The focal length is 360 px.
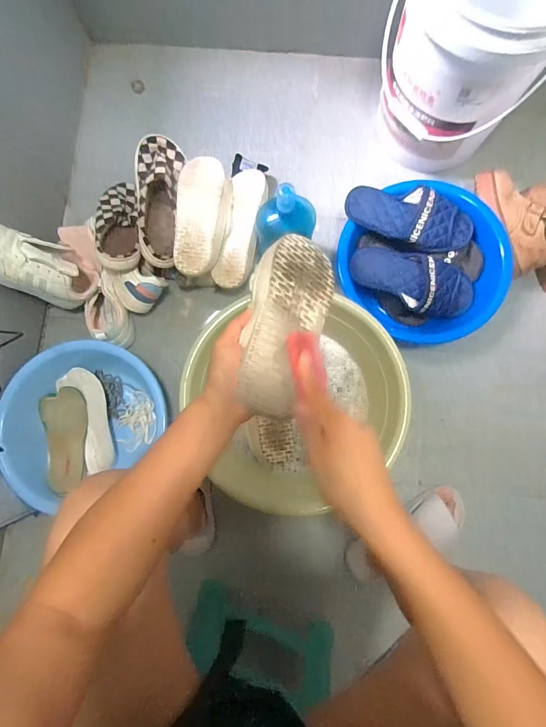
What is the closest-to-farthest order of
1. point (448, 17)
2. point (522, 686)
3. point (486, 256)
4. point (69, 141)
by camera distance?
point (522, 686), point (448, 17), point (486, 256), point (69, 141)

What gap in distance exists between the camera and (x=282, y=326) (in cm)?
39.2

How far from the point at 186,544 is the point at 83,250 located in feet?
2.161

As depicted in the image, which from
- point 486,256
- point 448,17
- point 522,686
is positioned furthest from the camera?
point 486,256

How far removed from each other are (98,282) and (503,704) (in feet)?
2.708

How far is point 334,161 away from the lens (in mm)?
857

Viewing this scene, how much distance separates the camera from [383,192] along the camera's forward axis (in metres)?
0.740

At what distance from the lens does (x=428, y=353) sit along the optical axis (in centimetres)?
79.3

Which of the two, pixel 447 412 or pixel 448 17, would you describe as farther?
pixel 447 412

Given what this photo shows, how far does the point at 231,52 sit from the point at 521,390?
3.440ft

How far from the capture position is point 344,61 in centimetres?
87.9

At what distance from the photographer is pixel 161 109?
872 millimetres

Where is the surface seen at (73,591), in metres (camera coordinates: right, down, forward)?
(-0.149, 0.170, 0.268)

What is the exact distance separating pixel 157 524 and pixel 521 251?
81.5 centimetres

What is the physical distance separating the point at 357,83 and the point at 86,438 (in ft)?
3.394

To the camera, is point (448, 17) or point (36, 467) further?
point (36, 467)

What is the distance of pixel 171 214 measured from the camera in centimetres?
74.2

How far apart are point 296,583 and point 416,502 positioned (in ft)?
0.990

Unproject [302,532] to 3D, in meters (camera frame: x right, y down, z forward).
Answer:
(0.063, 0.366, 0.778)

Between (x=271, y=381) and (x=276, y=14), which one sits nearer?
(x=271, y=381)

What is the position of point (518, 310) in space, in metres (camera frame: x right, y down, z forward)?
(0.541, -0.116, 0.791)

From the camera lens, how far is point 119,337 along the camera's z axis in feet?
2.512

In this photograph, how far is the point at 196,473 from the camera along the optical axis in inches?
13.52
